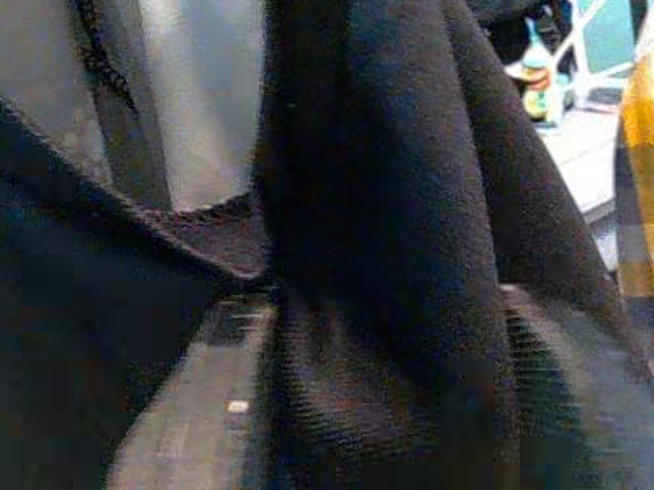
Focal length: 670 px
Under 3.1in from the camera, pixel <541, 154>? no
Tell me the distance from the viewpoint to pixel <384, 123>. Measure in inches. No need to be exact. 3in
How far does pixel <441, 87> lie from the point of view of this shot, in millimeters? 87mm
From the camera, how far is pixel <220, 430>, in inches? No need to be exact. 3in
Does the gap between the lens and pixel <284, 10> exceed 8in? no
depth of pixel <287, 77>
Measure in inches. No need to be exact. 3in
